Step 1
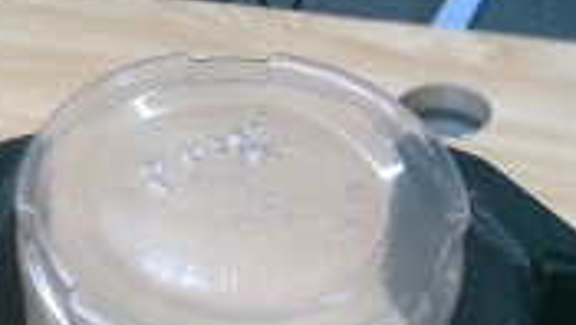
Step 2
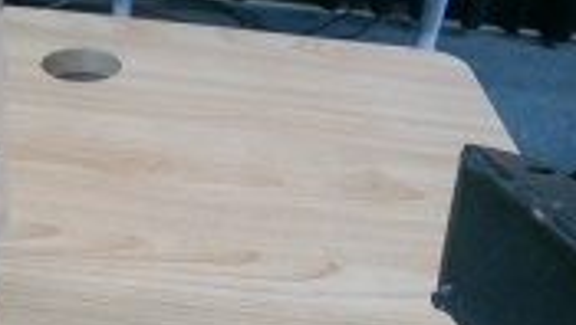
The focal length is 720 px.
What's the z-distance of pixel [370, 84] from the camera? The camera is 0.465 m from pixel [370, 84].
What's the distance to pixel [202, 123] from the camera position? It's roughly 0.390 m from the lens.
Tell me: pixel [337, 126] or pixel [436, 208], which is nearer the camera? Pixel [436, 208], by the look of it.
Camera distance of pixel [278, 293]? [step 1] The camera is 0.077 m from pixel [278, 293].
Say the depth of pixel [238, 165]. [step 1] Depth: 0.088 m.
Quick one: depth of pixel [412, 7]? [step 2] 2.243 m from the camera.
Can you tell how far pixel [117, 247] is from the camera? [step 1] It's 0.078 m away.
